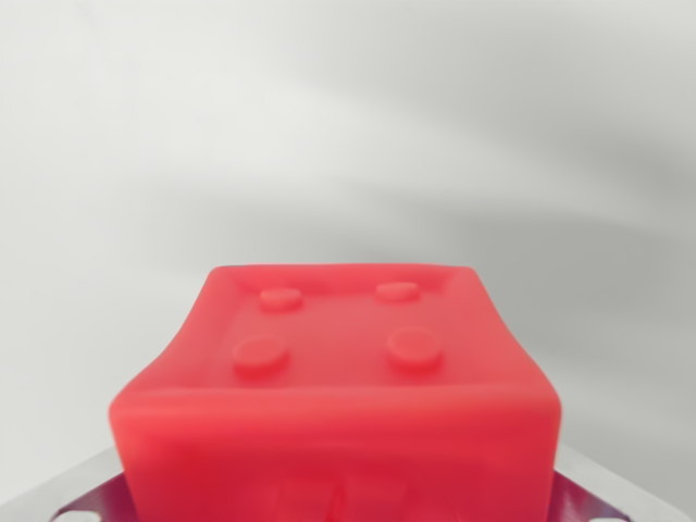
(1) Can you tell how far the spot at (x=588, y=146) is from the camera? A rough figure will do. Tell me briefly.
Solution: Approximately 22 cm.
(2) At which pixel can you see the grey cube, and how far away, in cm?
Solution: I don't see the grey cube anywhere in the frame.
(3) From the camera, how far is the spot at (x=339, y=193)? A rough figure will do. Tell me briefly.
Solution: Depth: 22 cm.
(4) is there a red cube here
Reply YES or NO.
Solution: YES
